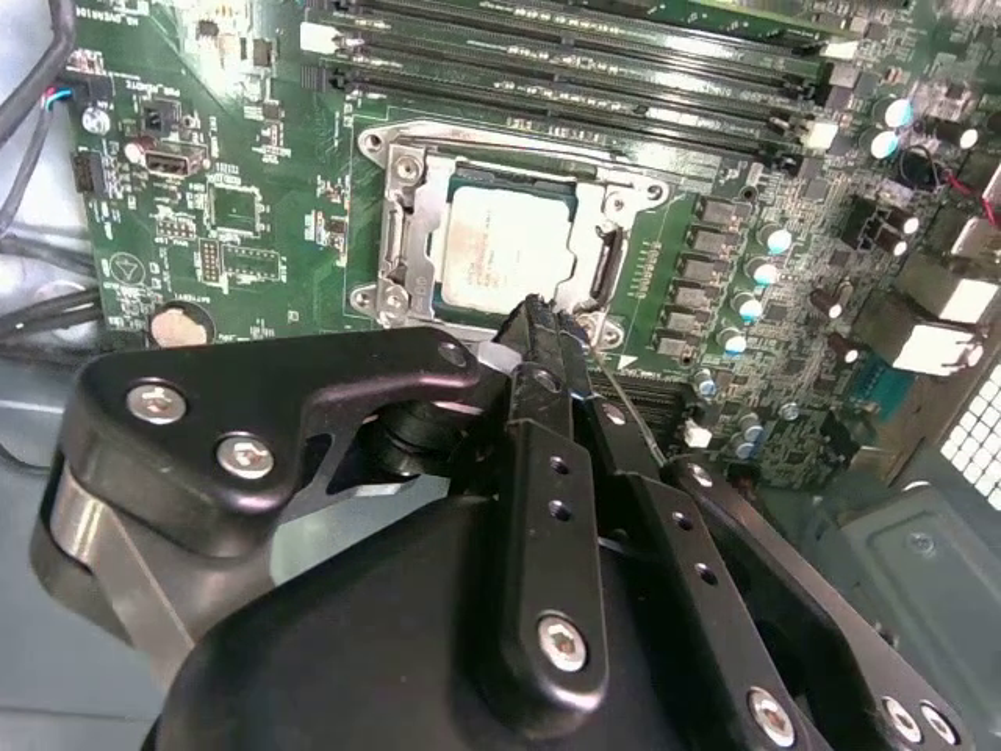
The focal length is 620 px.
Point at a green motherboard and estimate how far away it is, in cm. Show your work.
Position in the image: (662, 168)
Edge pixels: (93, 243), (929, 243)
Apparent size = 929 - 93 = 836 px
Real size ≈ 29.3 cm
Depth = focal length · real size / apparent size = 620 · 29.3 / 836 = 21.7 cm
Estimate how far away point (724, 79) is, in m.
0.188
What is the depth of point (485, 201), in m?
0.201
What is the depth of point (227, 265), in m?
0.221
